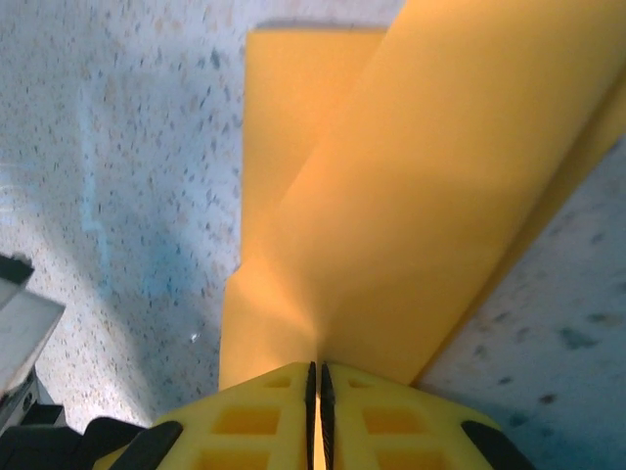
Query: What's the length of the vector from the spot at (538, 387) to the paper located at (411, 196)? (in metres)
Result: Close to 0.038 m.
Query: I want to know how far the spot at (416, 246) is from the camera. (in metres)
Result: 0.068 m from the camera.
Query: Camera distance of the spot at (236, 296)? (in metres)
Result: Estimated at 0.109 m.
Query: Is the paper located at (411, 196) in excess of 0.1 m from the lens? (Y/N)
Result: N
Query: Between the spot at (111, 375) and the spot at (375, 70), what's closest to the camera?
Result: The spot at (375, 70) is closer.
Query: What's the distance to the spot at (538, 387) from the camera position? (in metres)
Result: Its depth is about 0.063 m.
